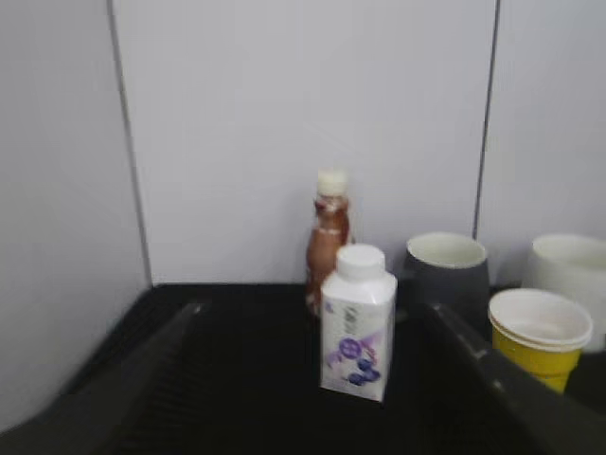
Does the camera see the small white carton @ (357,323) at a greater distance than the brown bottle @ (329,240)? no
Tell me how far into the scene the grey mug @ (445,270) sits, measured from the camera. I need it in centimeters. ~48.3 centimeters
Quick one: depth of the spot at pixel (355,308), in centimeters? ~38.3 centimeters
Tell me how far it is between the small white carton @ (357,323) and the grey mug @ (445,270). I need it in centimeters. ~14.5 centimeters
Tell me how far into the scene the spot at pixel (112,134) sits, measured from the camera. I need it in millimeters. ~529 millimeters
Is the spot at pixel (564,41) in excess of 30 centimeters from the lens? yes
